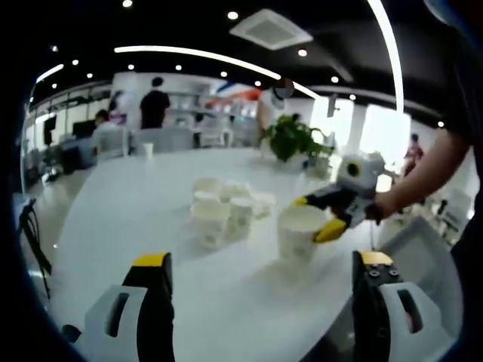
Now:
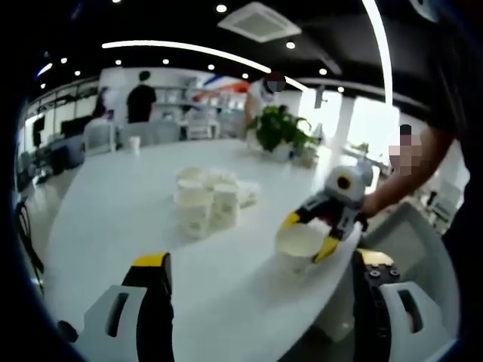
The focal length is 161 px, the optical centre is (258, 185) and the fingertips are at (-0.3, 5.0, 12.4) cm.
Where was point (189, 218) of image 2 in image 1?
[205, 231]
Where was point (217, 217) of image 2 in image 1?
[232, 230]
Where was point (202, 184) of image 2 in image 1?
[218, 196]
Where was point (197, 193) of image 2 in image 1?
[213, 206]
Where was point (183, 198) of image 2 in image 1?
[200, 211]
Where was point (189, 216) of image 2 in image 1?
[205, 229]
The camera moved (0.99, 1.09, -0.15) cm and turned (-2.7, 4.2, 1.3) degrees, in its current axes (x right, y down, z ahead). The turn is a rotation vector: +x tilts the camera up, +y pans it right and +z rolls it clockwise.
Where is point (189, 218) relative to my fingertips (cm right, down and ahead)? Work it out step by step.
Match in image 1: (205, 231)
Lens distortion: small
Corrected for the turn = (205, 231) rotated by (2.7, -4.2, -1.3) degrees = (193, 225)
Disparity in y = 225 − 218 = 7 px, too small to triangulate
Estimated depth ≈ 26.0 cm
Right of the camera ≈ -11.9 cm
Down from the camera ≈ 5.8 cm
Offset = (right, down, depth) − fingertips = (-11.9, 5.8, 26.0) − (-0.3, 5.0, 12.4) = (-11.6, 0.8, 13.6) cm
Between the fingers? no
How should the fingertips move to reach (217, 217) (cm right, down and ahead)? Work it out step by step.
Match in image 1: (232, 230)
Lens distortion: small
Corrected for the turn = (232, 230) rotated by (2.7, -4.2, -1.3) degrees = (221, 223)
Disparity in y = 223 − 217 = 6 px, too small to triangulate
Estimated depth ≈ 32.4 cm
Right of the camera ≈ -8.4 cm
Down from the camera ≈ 6.7 cm
Offset = (right, down, depth) − fingertips = (-8.4, 6.7, 32.4) − (-0.3, 5.0, 12.4) = (-8.1, 1.7, 20.0) cm
Between the fingers? no
